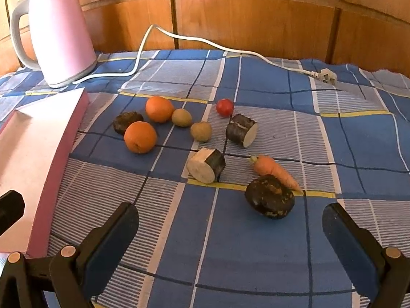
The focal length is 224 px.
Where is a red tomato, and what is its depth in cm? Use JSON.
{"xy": [225, 107], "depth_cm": 30.8}
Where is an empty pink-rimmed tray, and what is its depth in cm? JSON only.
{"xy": [60, 138], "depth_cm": 21.9}
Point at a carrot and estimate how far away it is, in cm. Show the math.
Pixel: (273, 169)
Opposite edges: (253, 161), (295, 180)
Span in pixels = sqrt((295 - 253)^2 + (180 - 161)^2) = 46 px
Actual span ≈ 4.9 cm
Depth = focal length * actual span / span in pixels = 224 * 4.9 / 46 = 23.9 cm
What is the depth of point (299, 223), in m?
0.192
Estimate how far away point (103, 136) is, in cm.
27.2
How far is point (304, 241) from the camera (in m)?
0.177
